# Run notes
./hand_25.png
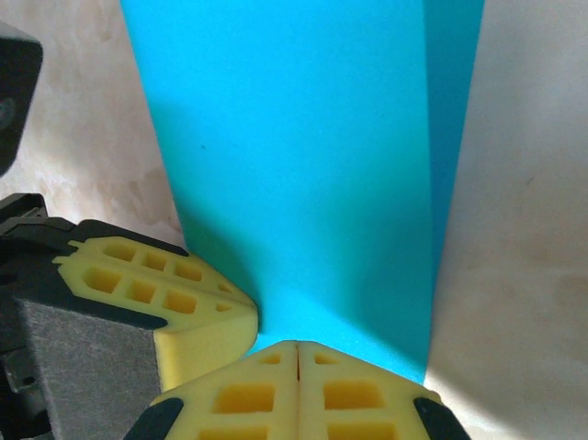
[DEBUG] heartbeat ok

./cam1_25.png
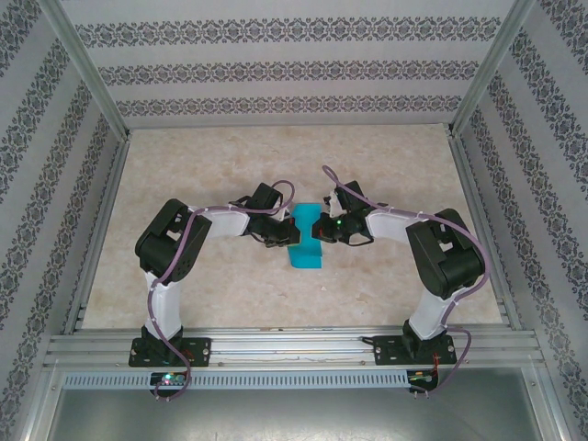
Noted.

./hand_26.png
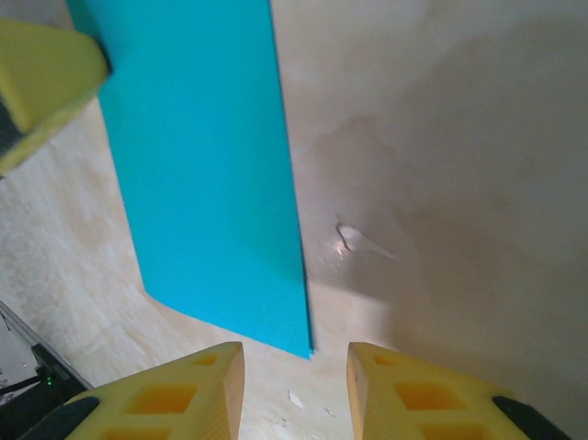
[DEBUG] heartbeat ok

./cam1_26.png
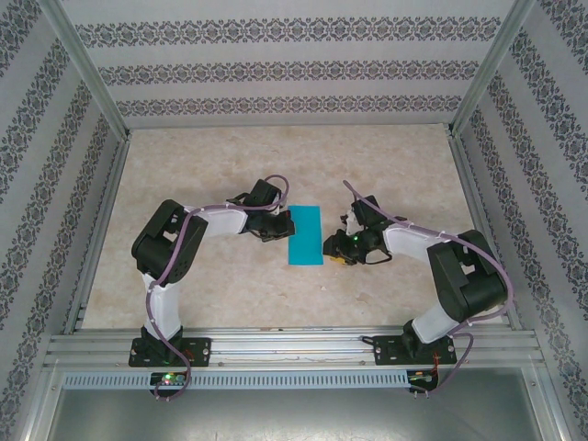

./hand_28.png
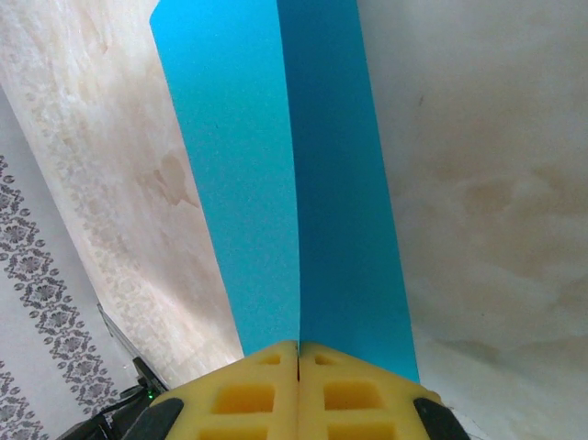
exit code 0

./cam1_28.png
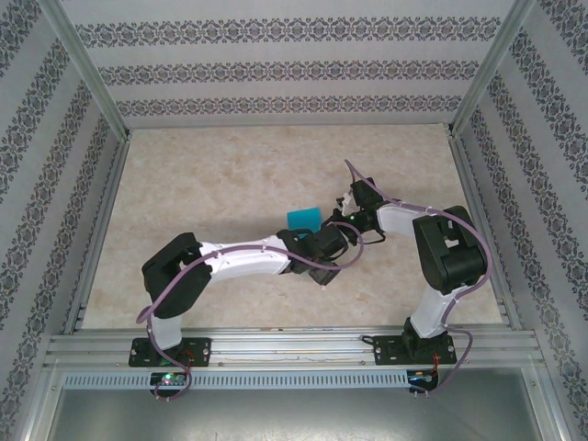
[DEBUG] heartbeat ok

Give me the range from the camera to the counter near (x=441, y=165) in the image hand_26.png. 7.2 cm
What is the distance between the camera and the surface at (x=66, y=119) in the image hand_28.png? 31.0 cm
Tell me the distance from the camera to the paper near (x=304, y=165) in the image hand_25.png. 10.1 cm
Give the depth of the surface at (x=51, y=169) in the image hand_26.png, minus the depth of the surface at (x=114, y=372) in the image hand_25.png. 11.4 cm
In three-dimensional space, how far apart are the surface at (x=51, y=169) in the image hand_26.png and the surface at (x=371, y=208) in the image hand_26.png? 20.8 cm
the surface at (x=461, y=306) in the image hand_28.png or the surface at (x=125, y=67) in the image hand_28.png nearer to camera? the surface at (x=461, y=306) in the image hand_28.png
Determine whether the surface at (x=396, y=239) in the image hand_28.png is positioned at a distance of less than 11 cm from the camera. yes
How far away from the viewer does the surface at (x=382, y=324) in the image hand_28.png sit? 9.5 cm
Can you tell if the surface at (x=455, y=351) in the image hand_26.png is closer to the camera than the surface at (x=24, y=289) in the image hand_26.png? yes
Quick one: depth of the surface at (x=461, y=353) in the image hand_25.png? 8.7 cm
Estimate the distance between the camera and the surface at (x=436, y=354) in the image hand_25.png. 9.1 cm
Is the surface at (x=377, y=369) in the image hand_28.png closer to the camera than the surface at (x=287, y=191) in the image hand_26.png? yes
